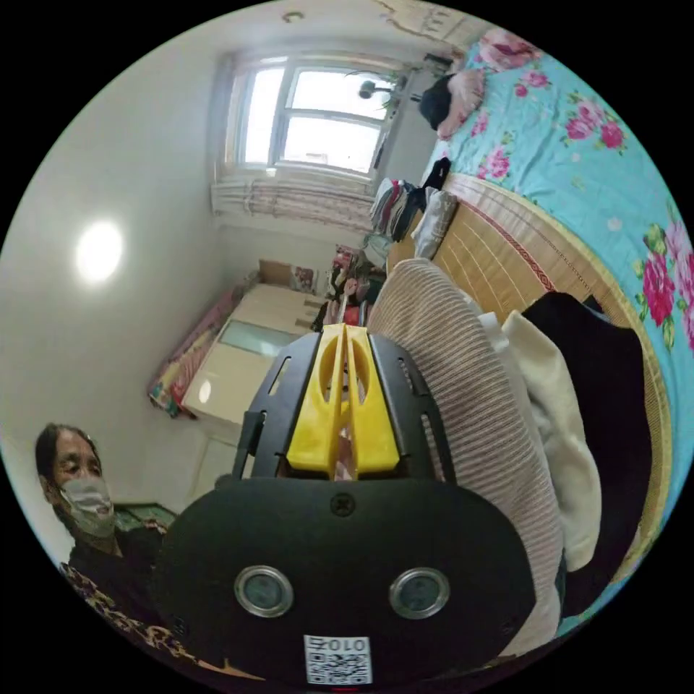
What's the z-distance of the spot at pixel [408, 209] from the camera?
[A] 122cm
[B] 68cm
[C] 397cm
[D] 220cm
[A] 122cm
Find the distance between the spot at pixel [337, 270] and the spot at pixel [230, 247].
[A] 518cm
[B] 205cm
[C] 823cm
[D] 326cm
[B] 205cm
Guess how far the spot at pixel [233, 442] is from the lens.
[A] 255cm
[B] 432cm
[A] 255cm
